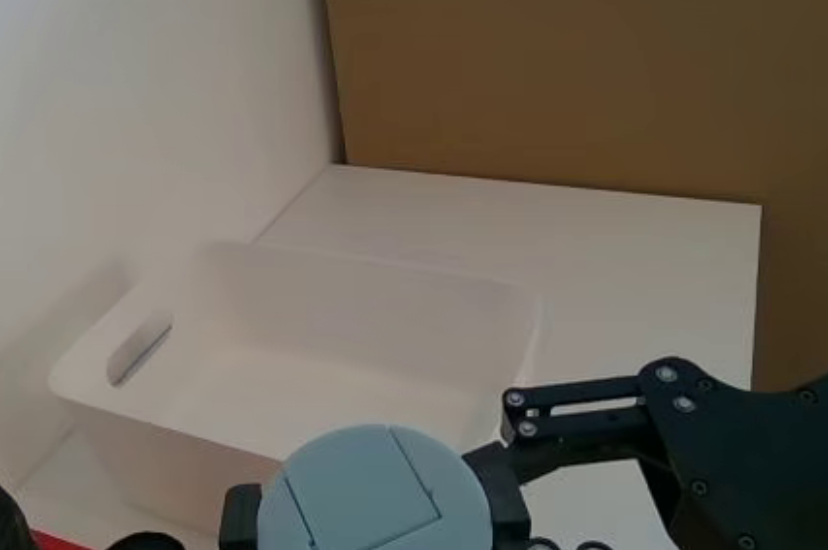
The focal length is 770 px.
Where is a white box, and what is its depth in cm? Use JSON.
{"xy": [227, 363], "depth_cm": 66.3}
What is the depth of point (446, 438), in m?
0.568
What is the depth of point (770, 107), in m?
0.709
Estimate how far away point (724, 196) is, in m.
0.773
